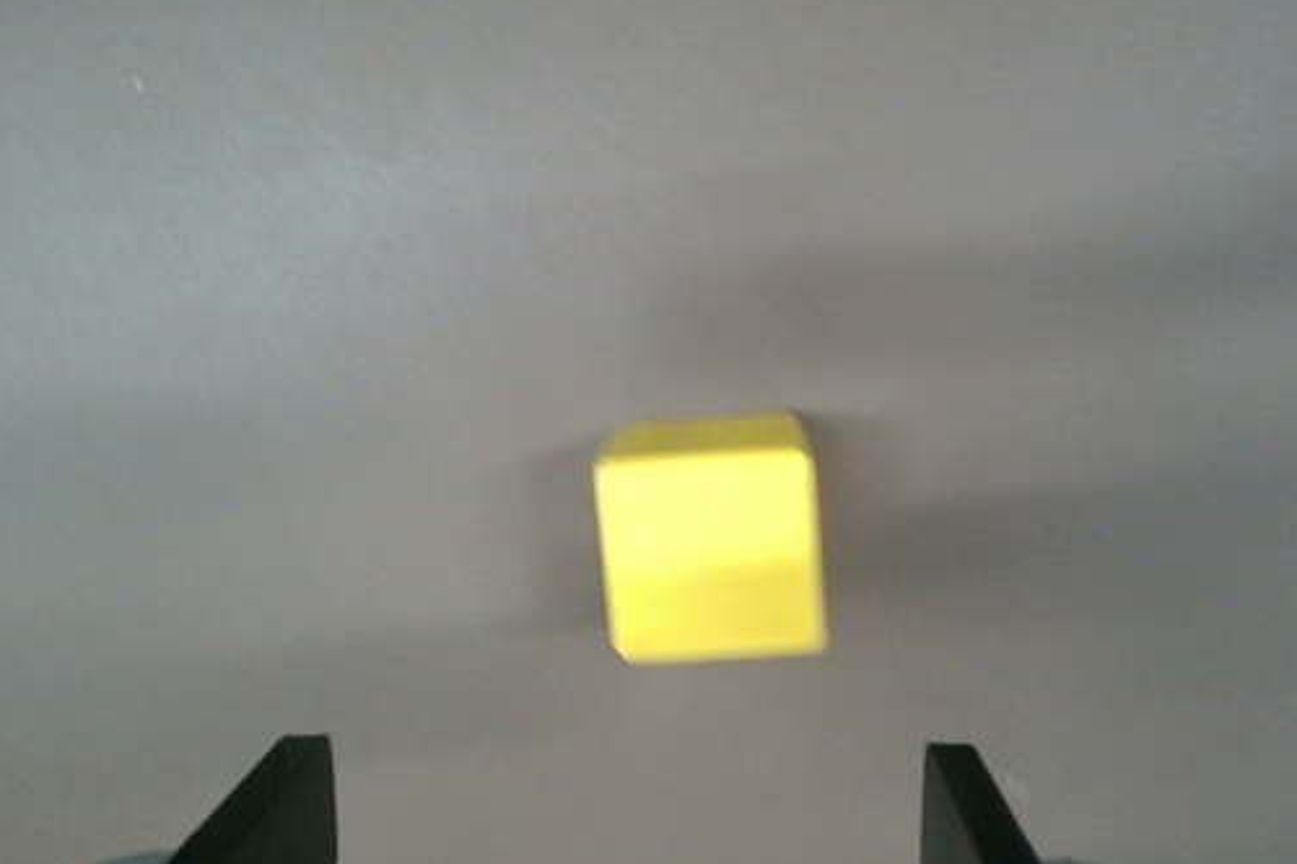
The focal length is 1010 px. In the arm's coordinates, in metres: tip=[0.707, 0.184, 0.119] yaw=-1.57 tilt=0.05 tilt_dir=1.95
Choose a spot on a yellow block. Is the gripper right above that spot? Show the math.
Yellow block: at (706, 504)
Going straight down, the gripper lands at: (668, 623)
Gap right in the image ~ 0.009 m
Gap up in the image ~ 0.028 m
Image right, in the arm's axes = (cos(yaw), sin(yaw)) = (cos(-1.57), sin(-1.57)) = (0.001, -1.000)
Image up, in the arm's axes = (-sin(yaw), cos(yaw)) = (1.000, 0.001)
Move = gap right * image right + gap up * image up = 0.009 * (0.001, -1.000) + 0.028 * (1.000, 0.001) = (0.028, -0.009) m
Goal = tip + move = (0.707, 0.184) + (0.028, -0.009) = (0.735, 0.175) m
Length of the move = sqrt(0.028**2 + (-0.009)**2) = 0.029 m
Lined up (within 0.02 m)? 0.029 >= 0.02, so no
